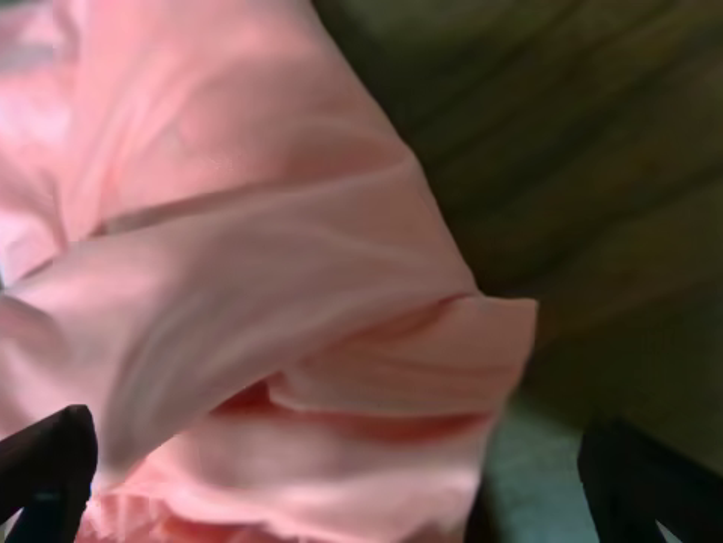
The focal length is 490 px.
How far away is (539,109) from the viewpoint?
0.12m

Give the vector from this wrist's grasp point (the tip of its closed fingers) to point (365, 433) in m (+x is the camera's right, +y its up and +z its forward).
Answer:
(0.006, 0.002, 0.004)

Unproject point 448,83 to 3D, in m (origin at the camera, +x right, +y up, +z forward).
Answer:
(0.023, 0.051, 0.133)

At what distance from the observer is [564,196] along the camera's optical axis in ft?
0.40

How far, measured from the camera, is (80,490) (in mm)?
88

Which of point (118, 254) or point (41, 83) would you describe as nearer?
point (118, 254)

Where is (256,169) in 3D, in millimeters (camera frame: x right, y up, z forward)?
(-24, 23, 112)

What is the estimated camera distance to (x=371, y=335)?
0.316 feet

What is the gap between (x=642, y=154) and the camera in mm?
118

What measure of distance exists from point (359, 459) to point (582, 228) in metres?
0.08

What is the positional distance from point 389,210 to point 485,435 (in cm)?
5.2

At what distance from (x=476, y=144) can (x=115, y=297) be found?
97mm

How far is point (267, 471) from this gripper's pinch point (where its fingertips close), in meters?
0.02

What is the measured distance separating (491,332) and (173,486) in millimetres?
81

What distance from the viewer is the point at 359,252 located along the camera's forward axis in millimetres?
102

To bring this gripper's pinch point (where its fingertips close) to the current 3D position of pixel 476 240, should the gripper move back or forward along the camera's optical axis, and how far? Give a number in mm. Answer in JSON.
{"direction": "forward", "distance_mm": 33}

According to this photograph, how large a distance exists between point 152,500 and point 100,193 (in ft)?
0.27

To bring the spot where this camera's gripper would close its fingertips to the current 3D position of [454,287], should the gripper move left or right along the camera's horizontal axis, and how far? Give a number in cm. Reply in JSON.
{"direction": "right", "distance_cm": 2.4}

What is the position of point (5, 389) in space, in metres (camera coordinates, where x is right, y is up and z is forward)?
(-0.084, -0.028, 0.110)

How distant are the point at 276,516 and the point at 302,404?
3.0 cm

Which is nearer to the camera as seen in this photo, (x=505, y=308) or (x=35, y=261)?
(x=505, y=308)

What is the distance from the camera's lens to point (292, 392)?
9.5 centimetres

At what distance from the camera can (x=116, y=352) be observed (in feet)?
0.34

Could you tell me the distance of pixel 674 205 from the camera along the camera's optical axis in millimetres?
115
